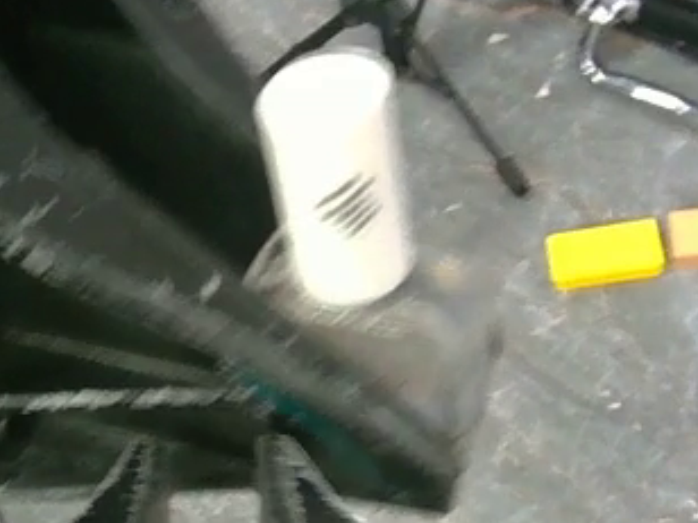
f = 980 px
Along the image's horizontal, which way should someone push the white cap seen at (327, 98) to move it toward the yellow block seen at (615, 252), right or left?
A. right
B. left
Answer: A. right
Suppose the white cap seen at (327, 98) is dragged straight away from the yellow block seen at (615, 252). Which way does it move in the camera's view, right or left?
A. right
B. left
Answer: B. left
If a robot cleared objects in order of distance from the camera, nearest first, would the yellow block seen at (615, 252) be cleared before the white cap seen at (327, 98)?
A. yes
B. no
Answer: B. no
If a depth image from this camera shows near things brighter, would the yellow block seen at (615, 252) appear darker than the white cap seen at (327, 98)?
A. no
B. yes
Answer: B. yes
